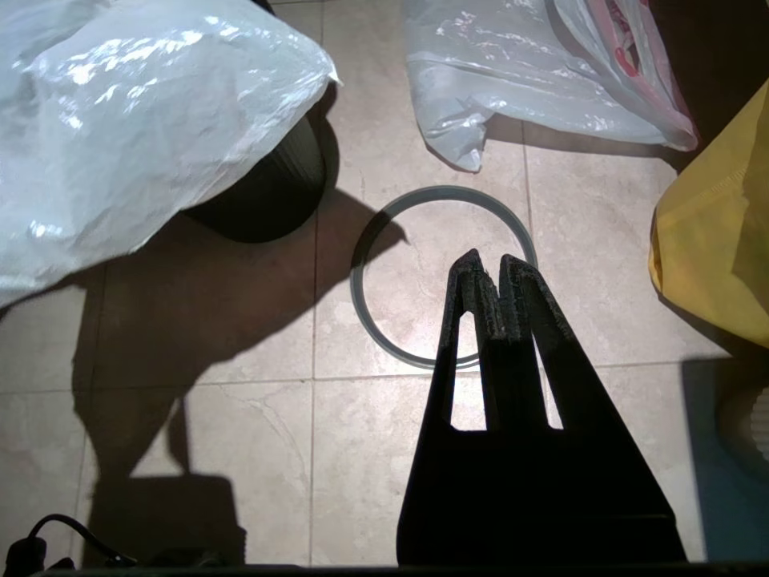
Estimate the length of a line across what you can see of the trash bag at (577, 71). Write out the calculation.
Physical size ≈ 34.5 cm
Opposite edges: (411, 88), (668, 62)
Size in the image = √((668 − 411)² + (88 − 62)²) = 258 px
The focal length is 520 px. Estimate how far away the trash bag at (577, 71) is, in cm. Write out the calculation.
Distance from the camera = focal length × physical size / size in the image = 520 × 34.5 / 258 = 69.5 cm
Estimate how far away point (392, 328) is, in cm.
70.0
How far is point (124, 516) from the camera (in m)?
0.66
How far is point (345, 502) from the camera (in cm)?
64.8
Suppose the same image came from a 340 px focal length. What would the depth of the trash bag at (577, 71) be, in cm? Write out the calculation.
Distance from the camera = focal length × physical size / size in the image = 340 × 34.5 / 258 = 45.5 cm
